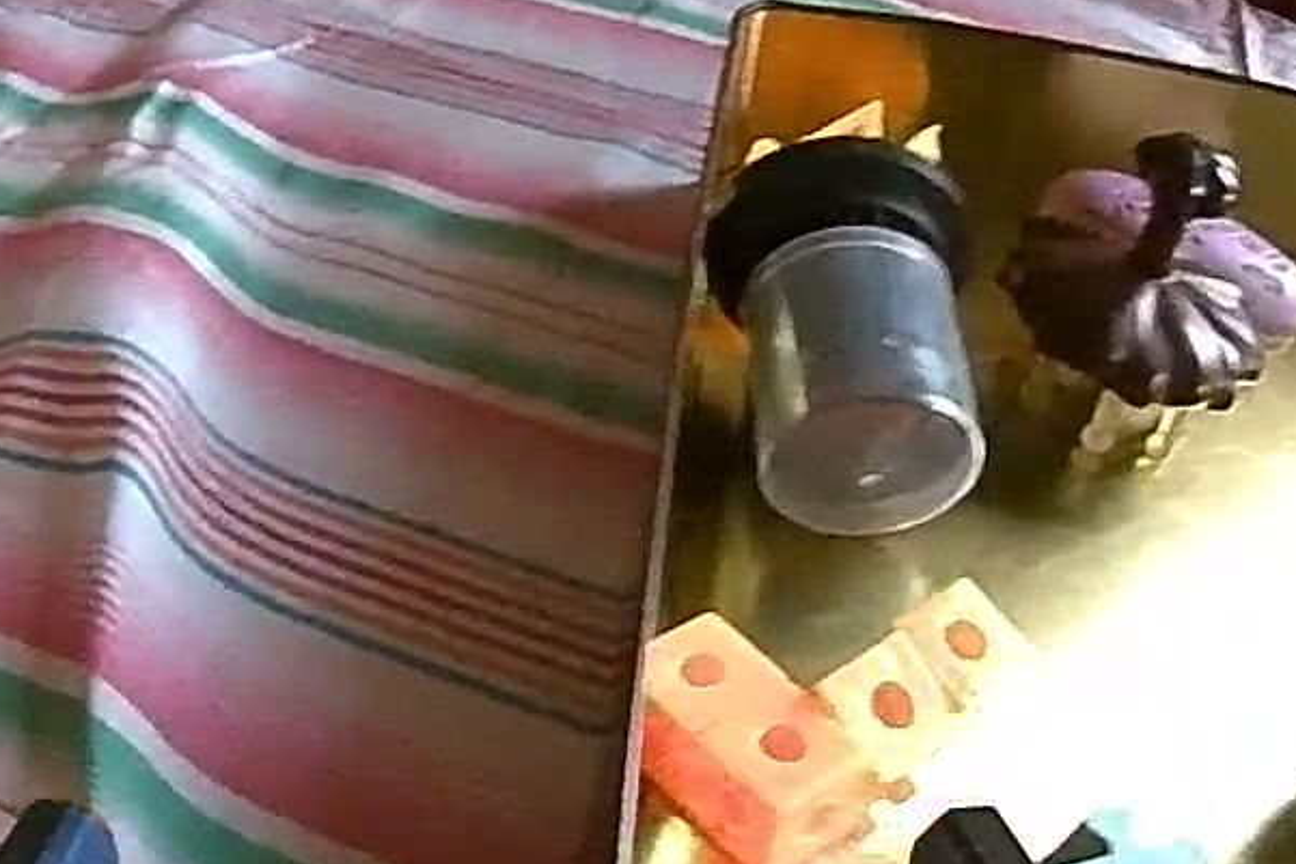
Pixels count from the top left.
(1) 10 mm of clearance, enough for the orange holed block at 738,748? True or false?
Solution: False.
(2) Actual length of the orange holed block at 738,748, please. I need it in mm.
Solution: Approx. 44 mm.
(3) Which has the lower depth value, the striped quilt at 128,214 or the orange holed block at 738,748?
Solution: The orange holed block.
